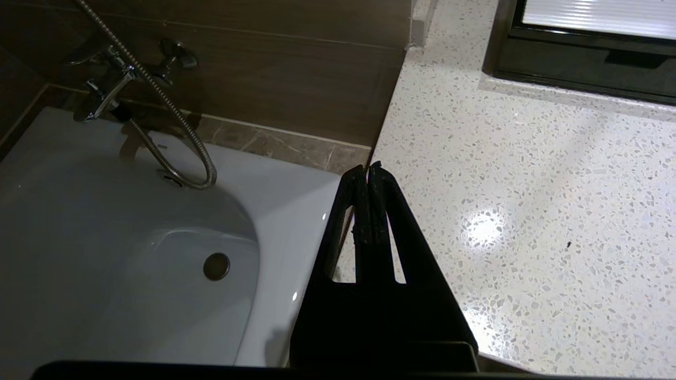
Q: how far away is the spot at (631,168) from the camera in this shot
1. 0.083 m
2. 0.311 m
3. 0.602 m
4. 0.161 m
A: 2.
Q: how far away is the spot at (331,109) from the camera in this shot
1. 0.568 m
2. 0.297 m
3. 0.155 m
A: 1.
Q: how far away is the spot at (537,173) from the camera in this shot
1. 0.323 m
2. 0.467 m
3. 0.677 m
A: 1.
Q: how far away is the spot at (278,48) from the camera in this shot
1. 4.477 m
2. 0.476 m
3. 2.121 m
4. 1.005 m
A: 2.
Q: how far away is the spot at (291,29) from the camera in this shot
1. 0.440 m
2. 0.953 m
3. 0.203 m
A: 1.
Q: how far away is the spot at (546,256) from the camera in this shot
1. 0.086 m
2. 0.159 m
3. 0.291 m
A: 3.
